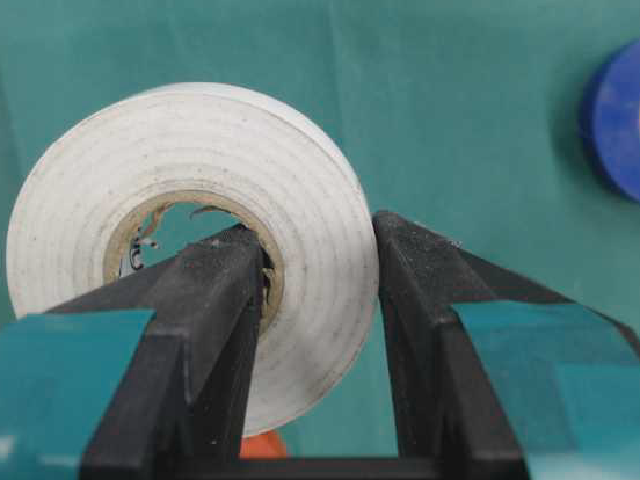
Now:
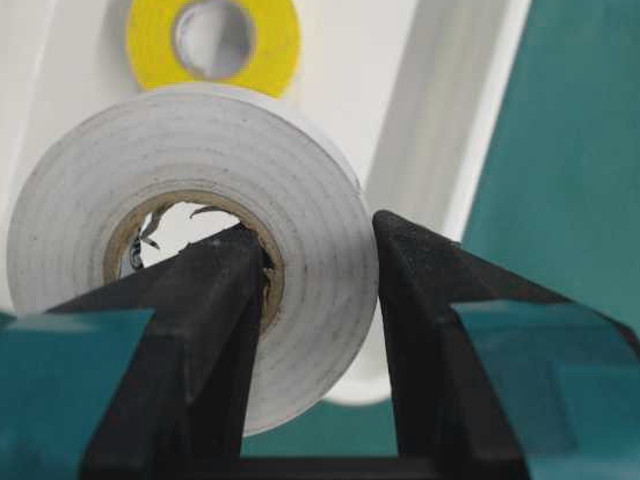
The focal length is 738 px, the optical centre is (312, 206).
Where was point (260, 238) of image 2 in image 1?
moved
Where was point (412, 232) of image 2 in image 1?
on the gripper
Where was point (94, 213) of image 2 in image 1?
moved
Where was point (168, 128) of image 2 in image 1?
moved
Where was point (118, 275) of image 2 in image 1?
moved
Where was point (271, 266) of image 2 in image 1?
moved
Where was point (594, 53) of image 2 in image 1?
[78, 89]
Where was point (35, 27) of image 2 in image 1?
out of view
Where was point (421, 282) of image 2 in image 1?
on the gripper
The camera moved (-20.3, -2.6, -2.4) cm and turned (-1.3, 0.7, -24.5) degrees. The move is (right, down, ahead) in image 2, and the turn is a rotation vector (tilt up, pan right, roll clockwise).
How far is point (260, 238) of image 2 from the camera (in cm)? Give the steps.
In image 1: it moved, so can't triangulate
Estimated depth ~ 14.7 cm
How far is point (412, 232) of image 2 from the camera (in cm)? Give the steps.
In image 1: it moves with the camera, so can't triangulate
Estimated depth ~ 14.8 cm
